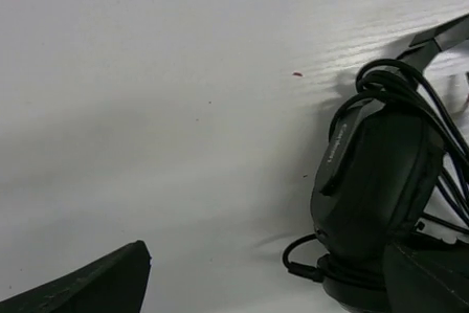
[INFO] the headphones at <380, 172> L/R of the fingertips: Right.
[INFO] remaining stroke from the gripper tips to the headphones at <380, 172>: 5.1 cm.
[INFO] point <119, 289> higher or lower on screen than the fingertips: Lower.
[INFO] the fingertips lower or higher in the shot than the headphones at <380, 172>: Lower.
